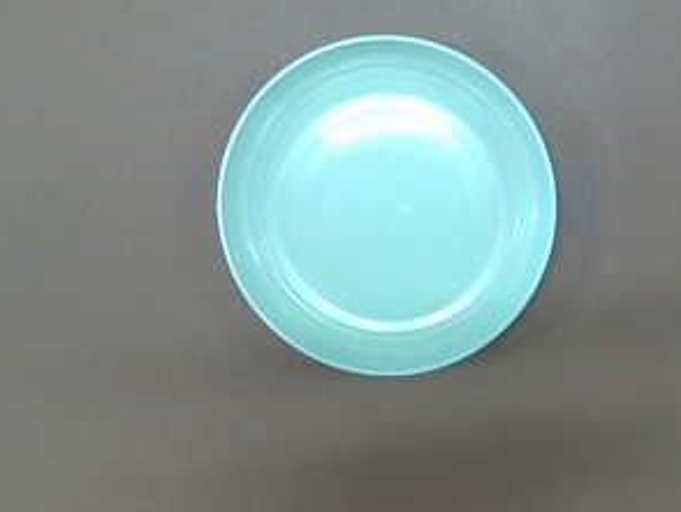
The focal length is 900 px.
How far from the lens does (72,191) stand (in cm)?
57.2

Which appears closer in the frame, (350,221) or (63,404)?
(350,221)

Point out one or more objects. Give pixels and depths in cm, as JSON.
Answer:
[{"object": "green plate", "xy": [387, 207], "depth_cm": 54.2}]

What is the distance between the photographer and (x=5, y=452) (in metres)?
0.598

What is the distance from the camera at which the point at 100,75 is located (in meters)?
0.561

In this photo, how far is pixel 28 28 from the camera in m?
0.564

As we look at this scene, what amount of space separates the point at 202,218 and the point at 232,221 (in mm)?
31

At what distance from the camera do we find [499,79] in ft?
1.746

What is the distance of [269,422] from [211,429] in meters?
0.038

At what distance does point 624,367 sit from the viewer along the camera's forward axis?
1.778 ft

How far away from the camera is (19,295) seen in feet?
1.916

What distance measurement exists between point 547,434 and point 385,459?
0.104m

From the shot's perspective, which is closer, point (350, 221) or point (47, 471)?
point (350, 221)

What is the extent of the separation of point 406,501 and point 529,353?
125 millimetres

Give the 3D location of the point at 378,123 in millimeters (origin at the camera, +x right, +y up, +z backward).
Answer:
(24, 77, -537)

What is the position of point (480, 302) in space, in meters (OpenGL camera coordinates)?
(0.085, -0.028, -0.537)

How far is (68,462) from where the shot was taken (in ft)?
1.946
